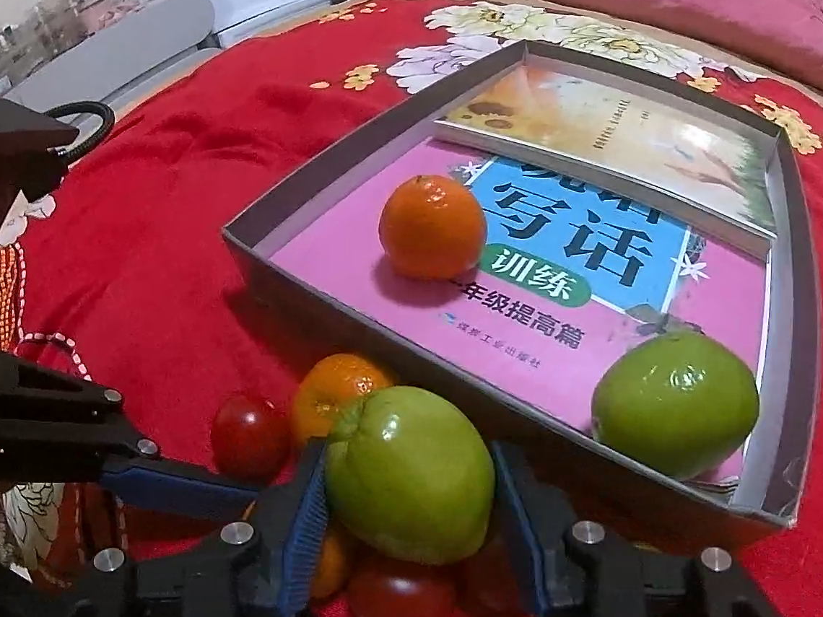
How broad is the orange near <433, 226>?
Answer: 4.0 cm
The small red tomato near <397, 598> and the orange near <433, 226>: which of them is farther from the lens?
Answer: The orange
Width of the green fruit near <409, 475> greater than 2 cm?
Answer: Yes
